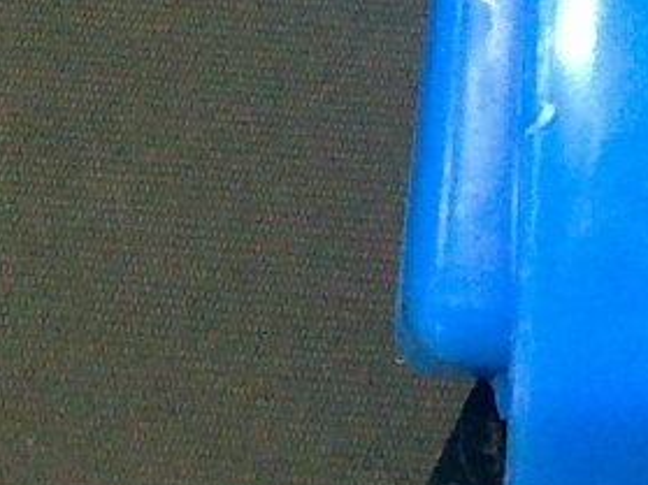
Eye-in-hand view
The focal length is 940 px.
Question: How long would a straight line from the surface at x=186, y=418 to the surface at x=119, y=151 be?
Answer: ~6.6 centimeters

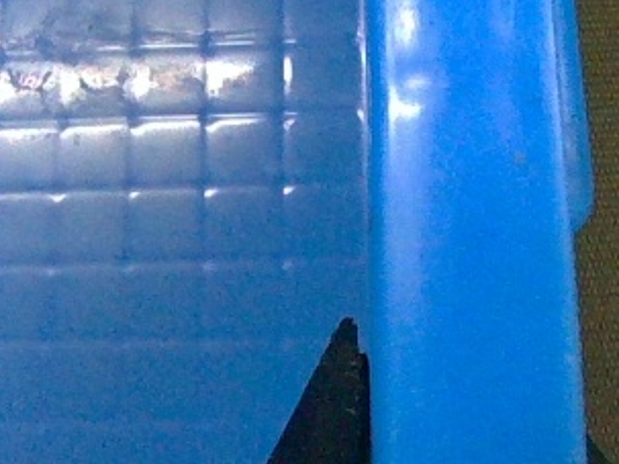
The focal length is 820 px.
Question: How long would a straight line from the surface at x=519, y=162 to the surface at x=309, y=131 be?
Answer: ~16.4 centimeters

